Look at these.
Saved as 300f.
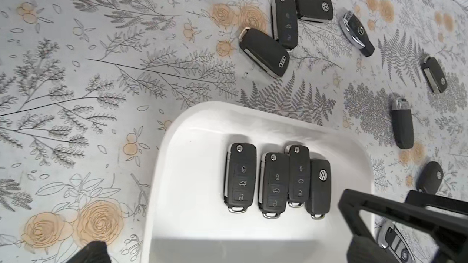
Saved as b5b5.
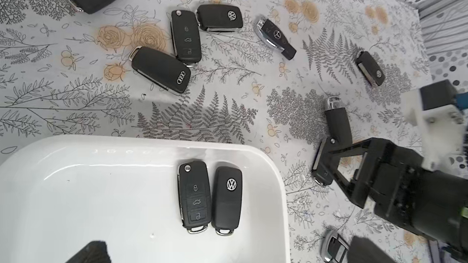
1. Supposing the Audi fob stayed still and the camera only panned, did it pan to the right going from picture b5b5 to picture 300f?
no
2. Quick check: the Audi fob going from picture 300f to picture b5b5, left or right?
left
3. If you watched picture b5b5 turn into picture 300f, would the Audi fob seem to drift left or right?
right
